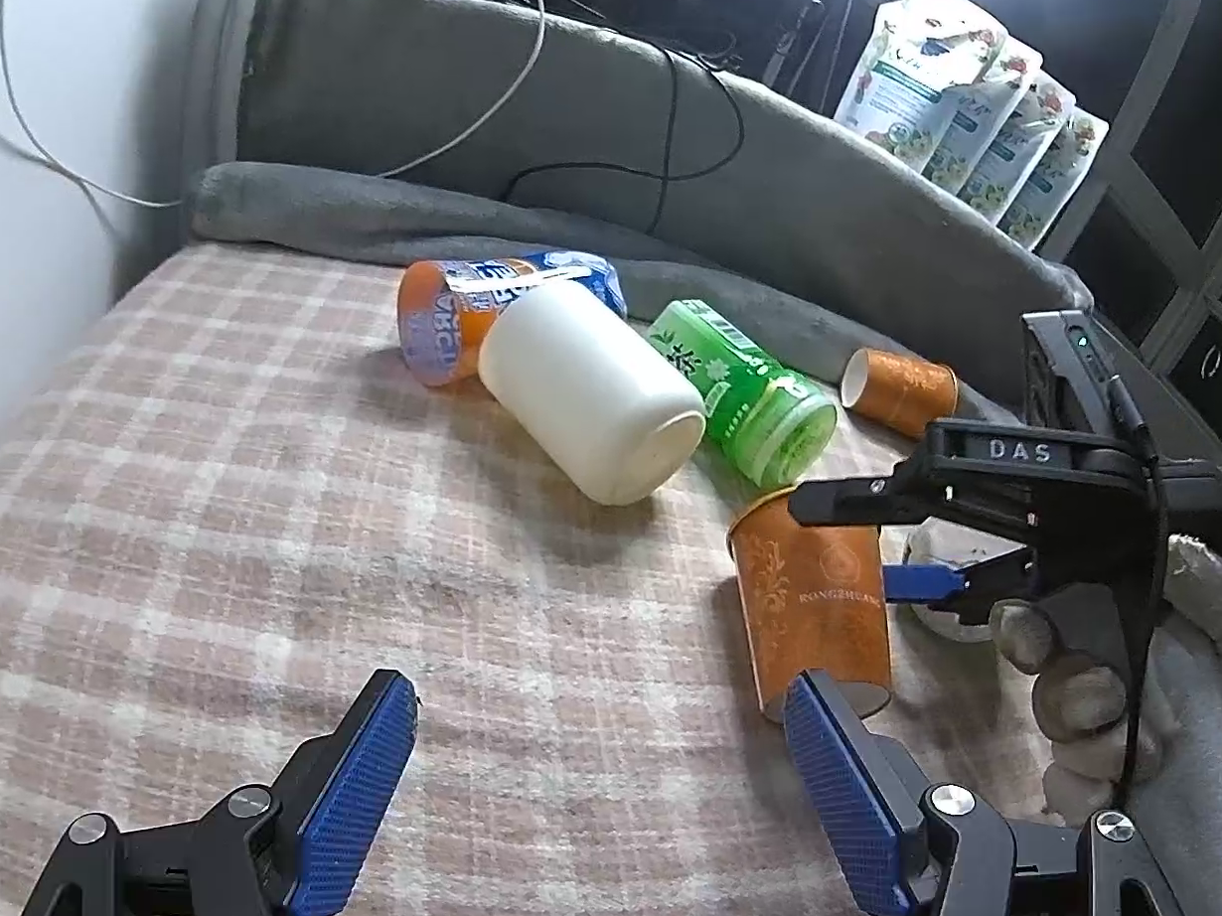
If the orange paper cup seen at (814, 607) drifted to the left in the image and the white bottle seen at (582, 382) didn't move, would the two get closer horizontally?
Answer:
yes
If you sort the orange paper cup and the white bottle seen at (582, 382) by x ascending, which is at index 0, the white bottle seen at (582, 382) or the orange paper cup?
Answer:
the white bottle
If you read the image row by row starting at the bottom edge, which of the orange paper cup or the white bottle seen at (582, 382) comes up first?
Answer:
the orange paper cup
